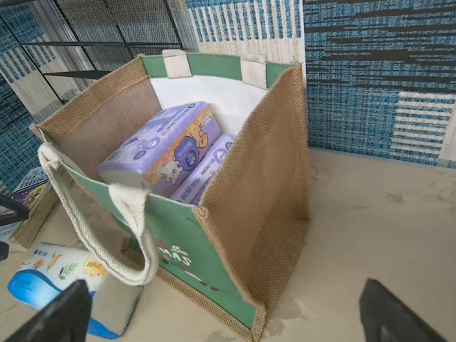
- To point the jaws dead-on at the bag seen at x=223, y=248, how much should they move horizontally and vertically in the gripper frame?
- Left: 0.3cm, then down: 7.0cm
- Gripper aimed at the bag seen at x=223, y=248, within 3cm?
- No
